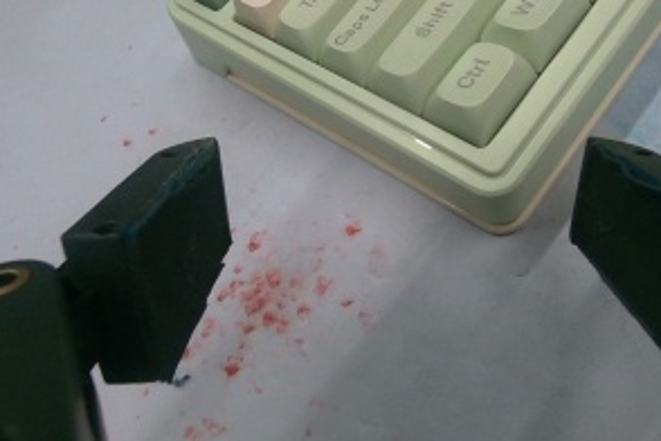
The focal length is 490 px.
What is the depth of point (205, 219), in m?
0.093
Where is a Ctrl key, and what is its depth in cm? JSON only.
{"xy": [482, 88], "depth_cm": 10.9}
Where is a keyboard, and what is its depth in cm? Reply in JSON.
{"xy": [446, 46], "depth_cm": 11.8}
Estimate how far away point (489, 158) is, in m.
0.110
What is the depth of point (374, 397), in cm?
11.7
